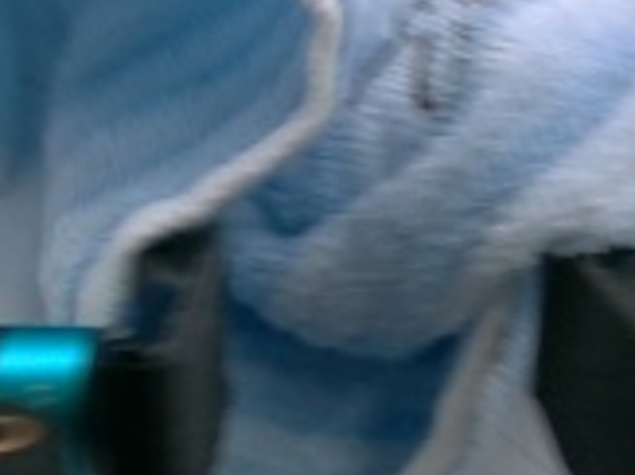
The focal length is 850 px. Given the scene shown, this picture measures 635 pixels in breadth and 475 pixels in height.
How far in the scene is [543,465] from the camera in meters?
0.141

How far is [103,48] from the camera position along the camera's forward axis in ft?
0.395

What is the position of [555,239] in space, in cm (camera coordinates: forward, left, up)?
(9.5, -2.6, 0.0)

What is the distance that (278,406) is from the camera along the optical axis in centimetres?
11.4

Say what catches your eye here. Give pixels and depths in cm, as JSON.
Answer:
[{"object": "cloth", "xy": [410, 212], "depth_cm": 9.8}]

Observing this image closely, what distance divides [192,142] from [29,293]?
57mm

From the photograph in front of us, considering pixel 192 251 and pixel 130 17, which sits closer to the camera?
pixel 192 251

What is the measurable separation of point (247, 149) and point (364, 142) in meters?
0.014

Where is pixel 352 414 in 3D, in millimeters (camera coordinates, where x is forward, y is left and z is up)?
(114, -5, -24)

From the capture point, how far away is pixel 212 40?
0.109 m

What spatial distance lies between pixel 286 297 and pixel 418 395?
0.076ft

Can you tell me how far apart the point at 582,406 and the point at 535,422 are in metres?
0.056

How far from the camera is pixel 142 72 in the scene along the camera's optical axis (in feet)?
0.377

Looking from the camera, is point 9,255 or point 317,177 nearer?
point 317,177

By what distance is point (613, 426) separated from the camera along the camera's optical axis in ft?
0.277

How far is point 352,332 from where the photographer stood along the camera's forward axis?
0.106 meters

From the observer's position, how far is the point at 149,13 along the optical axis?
116 mm

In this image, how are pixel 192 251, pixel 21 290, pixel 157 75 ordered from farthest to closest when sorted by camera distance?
1. pixel 21 290
2. pixel 157 75
3. pixel 192 251
